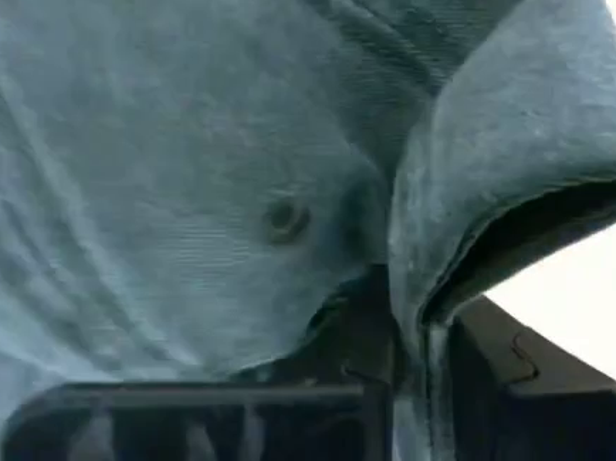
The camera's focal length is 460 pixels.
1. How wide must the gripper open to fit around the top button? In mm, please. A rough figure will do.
10 millimetres
